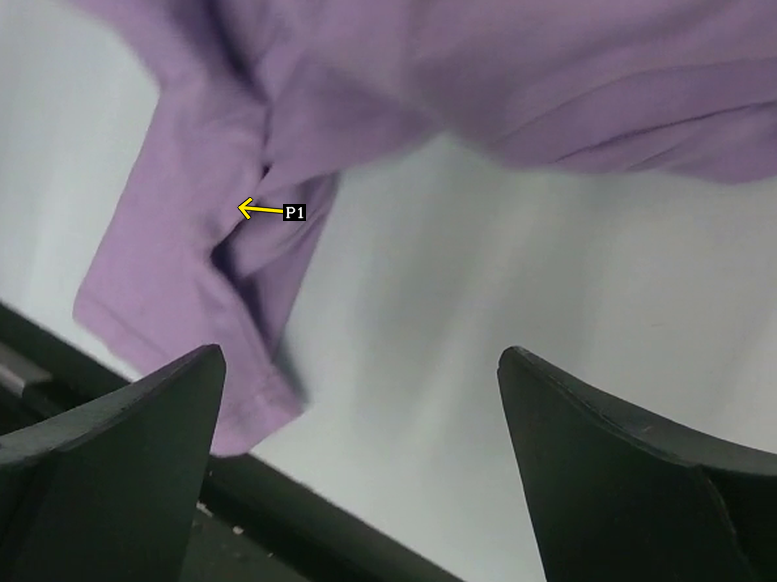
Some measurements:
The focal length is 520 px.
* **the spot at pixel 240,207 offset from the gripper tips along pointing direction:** 11.8 cm.
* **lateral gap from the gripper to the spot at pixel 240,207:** 5.9 cm to the left.
